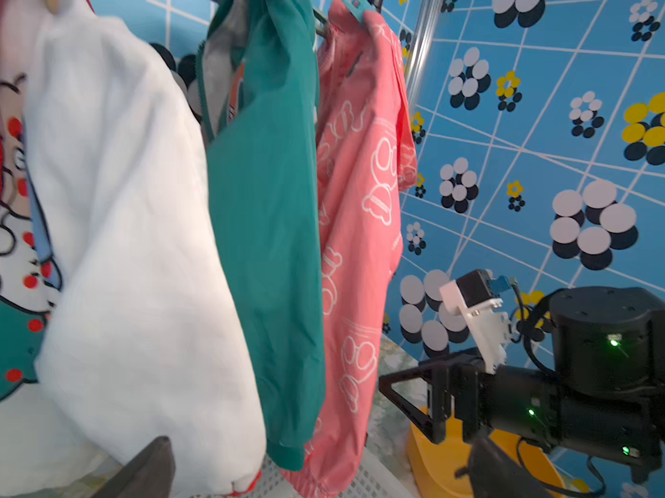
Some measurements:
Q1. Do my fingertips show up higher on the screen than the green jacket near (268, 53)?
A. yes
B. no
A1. B

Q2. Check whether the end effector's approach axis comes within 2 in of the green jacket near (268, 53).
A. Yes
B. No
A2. B

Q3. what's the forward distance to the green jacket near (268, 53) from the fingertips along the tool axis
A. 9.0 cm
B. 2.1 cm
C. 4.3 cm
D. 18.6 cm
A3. D

